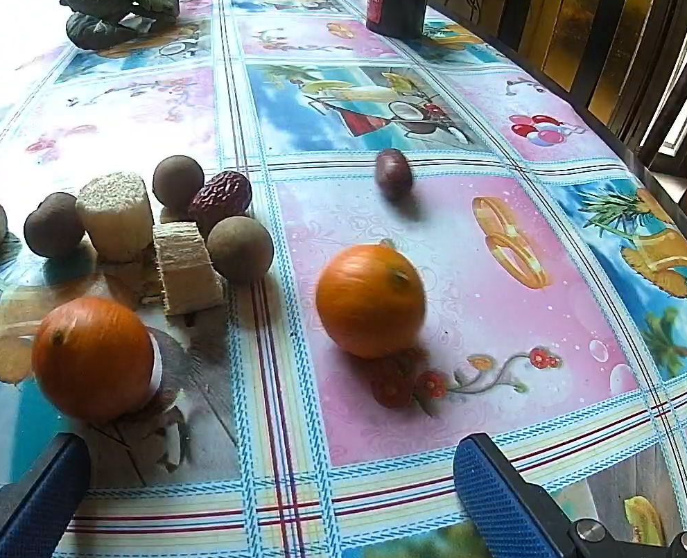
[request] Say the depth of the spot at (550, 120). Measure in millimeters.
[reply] 274
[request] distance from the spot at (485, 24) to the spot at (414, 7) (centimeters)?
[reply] 117.3
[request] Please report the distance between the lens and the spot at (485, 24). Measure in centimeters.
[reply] 124.1
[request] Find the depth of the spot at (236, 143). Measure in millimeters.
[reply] 203
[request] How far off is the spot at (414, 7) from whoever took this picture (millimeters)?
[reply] 350
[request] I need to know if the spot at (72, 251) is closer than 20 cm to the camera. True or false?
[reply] True
